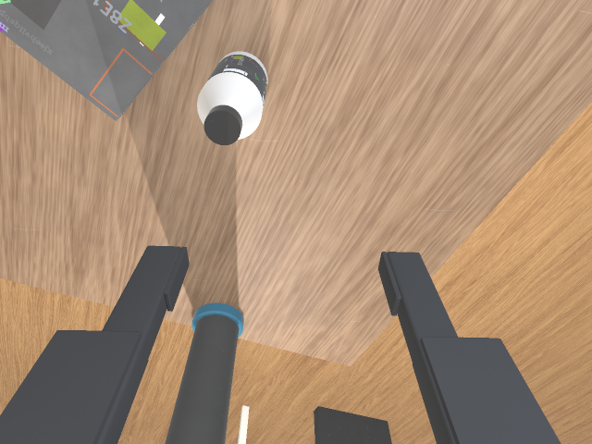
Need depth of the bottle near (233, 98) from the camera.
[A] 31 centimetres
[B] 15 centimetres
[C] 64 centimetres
A
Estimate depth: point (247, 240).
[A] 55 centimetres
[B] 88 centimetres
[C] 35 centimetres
A
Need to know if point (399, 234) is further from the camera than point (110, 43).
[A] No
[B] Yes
B
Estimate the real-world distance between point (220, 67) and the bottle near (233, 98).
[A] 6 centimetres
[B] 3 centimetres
A
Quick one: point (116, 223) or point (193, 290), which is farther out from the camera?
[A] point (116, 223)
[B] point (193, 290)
B
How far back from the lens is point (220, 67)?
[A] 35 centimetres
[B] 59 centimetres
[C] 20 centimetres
A
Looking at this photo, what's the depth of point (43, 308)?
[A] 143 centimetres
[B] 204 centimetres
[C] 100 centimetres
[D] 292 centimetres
B
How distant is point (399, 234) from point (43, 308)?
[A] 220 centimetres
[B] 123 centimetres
A
